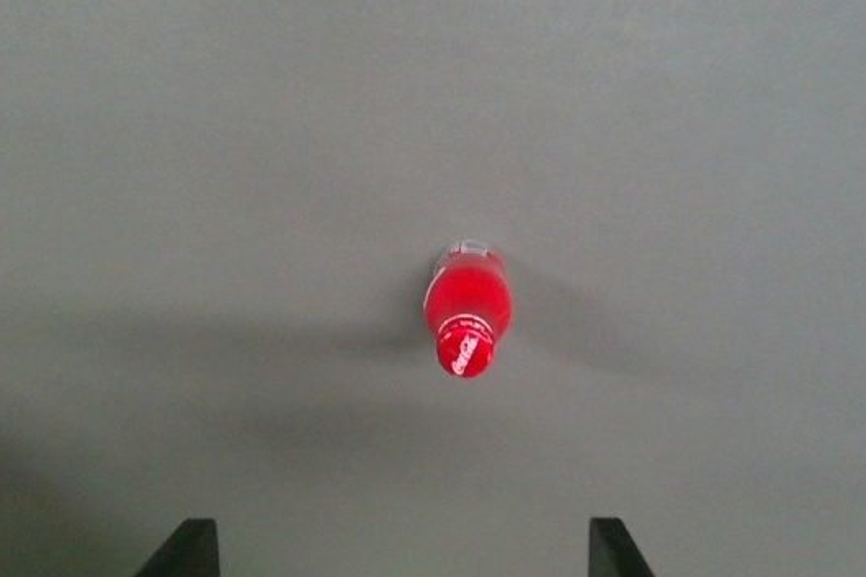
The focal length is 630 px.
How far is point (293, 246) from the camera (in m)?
0.471
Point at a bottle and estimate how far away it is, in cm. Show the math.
Position in the image: (466, 301)
Edge pixels: (427, 295), (508, 322)
Apparent span = √((508 − 427)² + (322 − 295)²) = 85 px
True span ≈ 4.7 cm
Distance from the camera = focal length × true span / apparent span = 630 × 4.7 / 85 = 34.8 cm
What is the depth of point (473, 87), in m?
0.436
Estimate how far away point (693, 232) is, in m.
0.457
